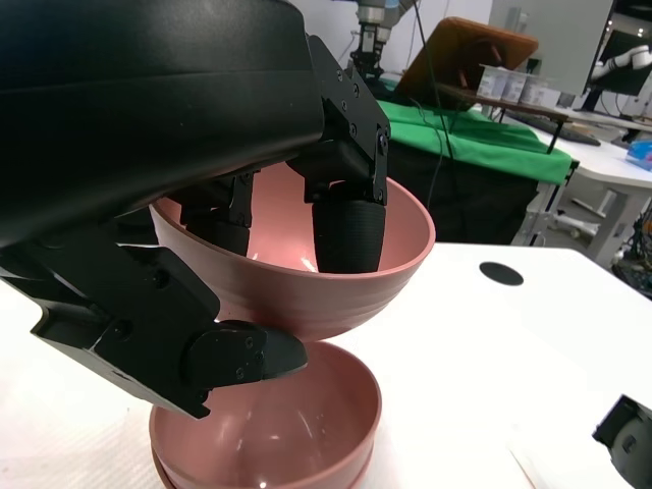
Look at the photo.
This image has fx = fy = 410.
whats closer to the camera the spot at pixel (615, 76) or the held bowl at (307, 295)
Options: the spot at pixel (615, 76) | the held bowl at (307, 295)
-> the held bowl at (307, 295)
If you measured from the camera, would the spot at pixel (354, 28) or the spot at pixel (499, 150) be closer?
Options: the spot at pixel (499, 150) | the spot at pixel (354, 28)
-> the spot at pixel (499, 150)
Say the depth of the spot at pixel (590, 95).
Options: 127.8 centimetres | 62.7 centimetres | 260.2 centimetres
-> 260.2 centimetres
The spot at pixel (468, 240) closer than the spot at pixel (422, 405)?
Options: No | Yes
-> No
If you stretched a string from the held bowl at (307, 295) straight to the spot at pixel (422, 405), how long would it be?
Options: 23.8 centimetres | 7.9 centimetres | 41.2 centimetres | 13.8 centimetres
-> 23.8 centimetres
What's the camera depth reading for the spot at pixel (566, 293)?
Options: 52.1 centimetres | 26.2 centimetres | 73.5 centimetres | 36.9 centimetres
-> 52.1 centimetres
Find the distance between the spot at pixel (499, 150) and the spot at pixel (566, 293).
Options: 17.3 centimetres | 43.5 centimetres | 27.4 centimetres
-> 43.5 centimetres
